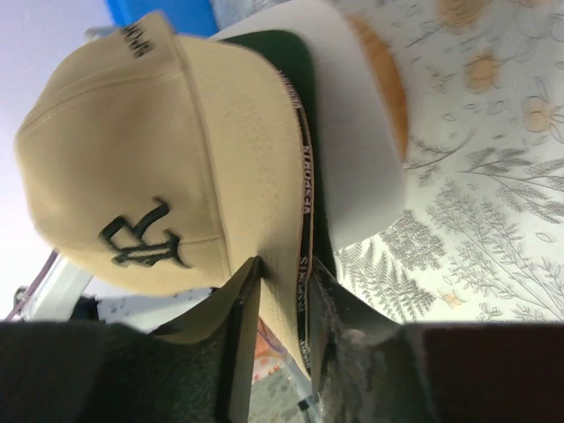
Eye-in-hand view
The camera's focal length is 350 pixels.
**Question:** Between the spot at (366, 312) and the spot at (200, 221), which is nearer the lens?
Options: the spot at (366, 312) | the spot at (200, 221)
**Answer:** the spot at (366, 312)

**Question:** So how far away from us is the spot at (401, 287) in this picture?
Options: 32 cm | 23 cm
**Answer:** 32 cm

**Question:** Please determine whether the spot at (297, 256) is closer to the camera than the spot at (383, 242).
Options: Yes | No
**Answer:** Yes

